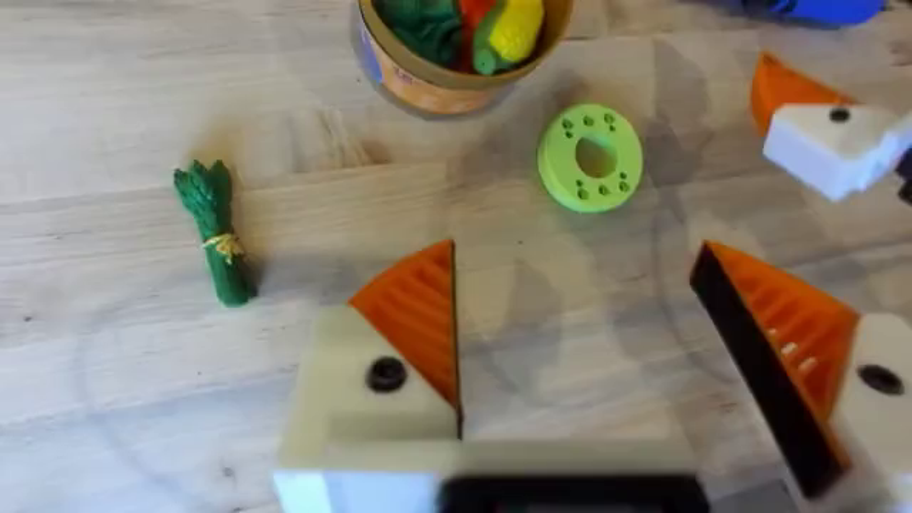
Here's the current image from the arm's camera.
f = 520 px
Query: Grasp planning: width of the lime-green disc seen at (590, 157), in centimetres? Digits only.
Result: 9.1
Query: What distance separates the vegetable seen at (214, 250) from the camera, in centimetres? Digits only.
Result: 35.1
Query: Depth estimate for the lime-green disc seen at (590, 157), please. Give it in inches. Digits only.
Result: 17.3
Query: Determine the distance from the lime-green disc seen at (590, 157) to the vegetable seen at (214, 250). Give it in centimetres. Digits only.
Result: 30.3
